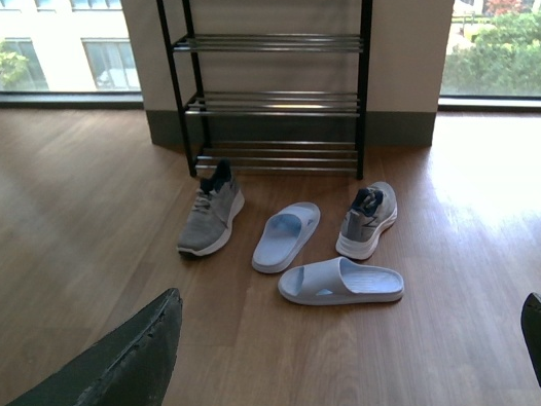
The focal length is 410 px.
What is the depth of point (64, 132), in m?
1.498
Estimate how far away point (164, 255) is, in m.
0.913
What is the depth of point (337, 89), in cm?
127.0
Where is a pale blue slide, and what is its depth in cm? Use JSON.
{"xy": [286, 235], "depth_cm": 92.7}
